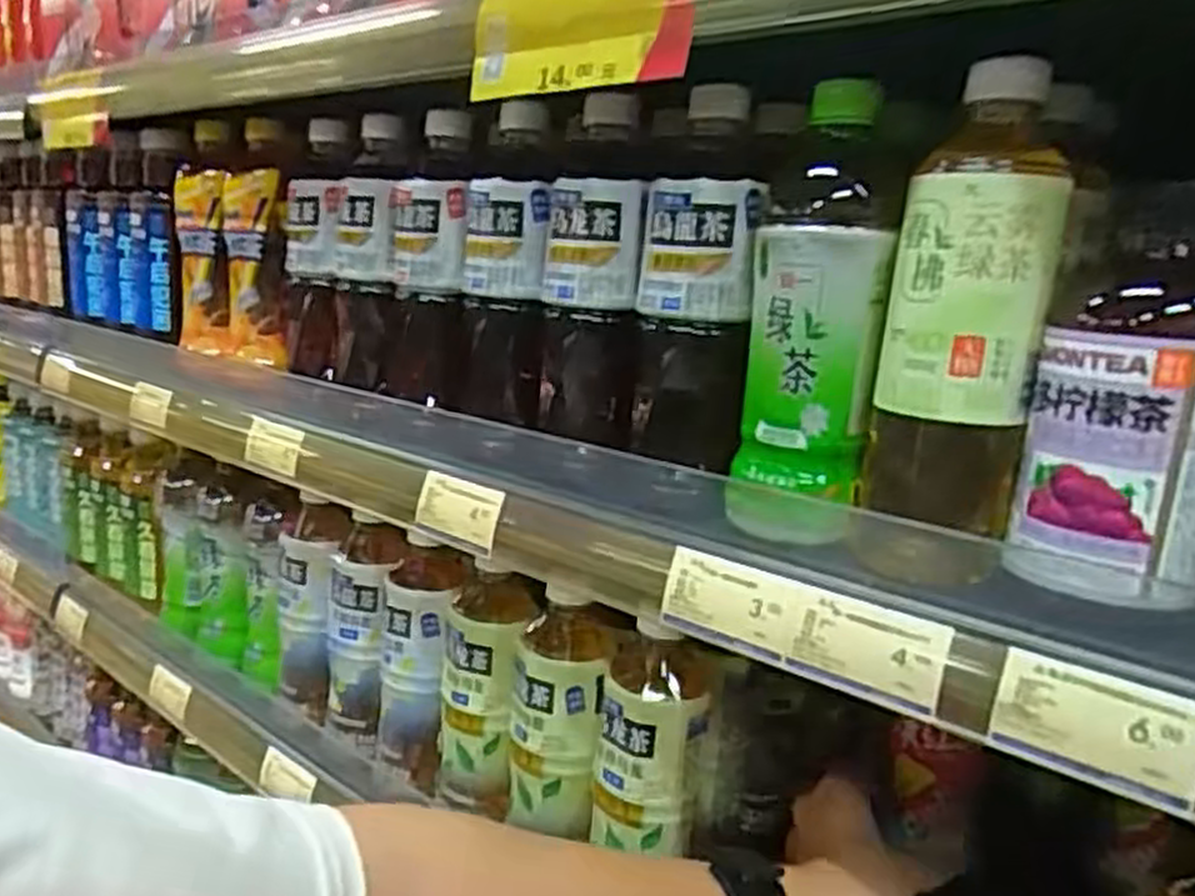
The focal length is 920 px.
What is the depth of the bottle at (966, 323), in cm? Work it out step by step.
Edges: (1014, 54), (931, 523)
True size ≈ 20.3 cm
Apparent size = √((1014 − 931)² + (523 − 54)²) = 476 px
Depth = focal length × true size ÷ apparent size = 920 × 20.3 ÷ 476 = 39.2 cm
